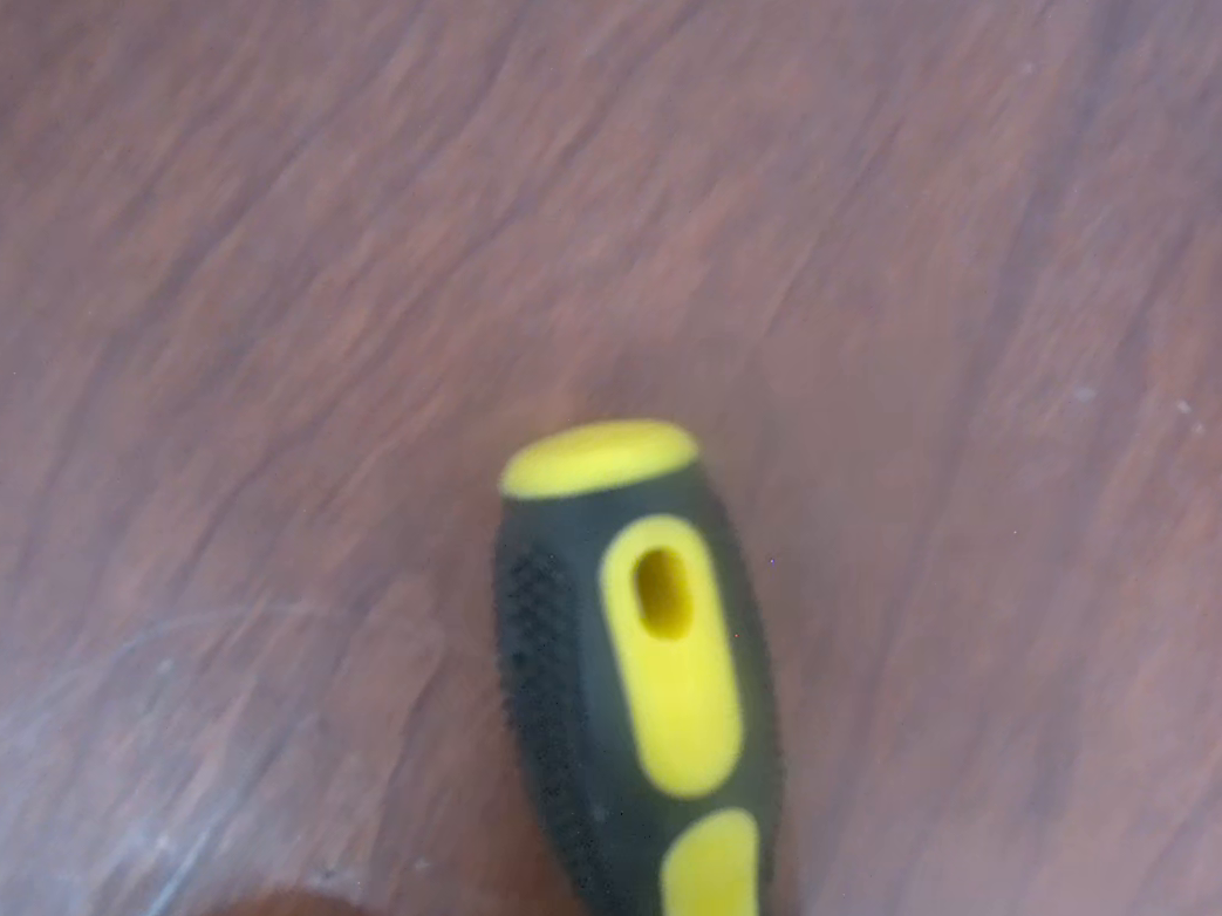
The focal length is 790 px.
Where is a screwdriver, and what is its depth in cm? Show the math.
Position in the image: (635, 669)
Edge pixels: (552, 846), (780, 796)
Apparent size = sqrt((780 - 552)^2 + (846 - 796)^2) = 233 px
Actual size ≈ 2.2 cm
Distance = focal length * actual size / apparent size = 790 * 2.2 / 233 = 7.5 cm
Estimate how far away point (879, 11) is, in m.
0.088
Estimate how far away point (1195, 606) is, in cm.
10.7
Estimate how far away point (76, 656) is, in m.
0.081
